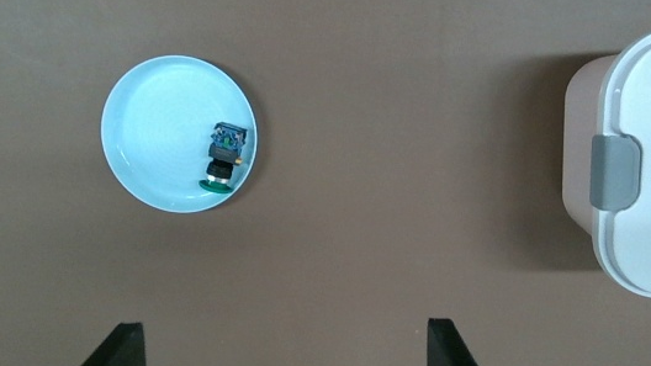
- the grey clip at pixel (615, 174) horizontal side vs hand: right
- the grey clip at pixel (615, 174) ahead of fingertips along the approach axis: 0.236 m
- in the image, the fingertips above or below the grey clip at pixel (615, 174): below
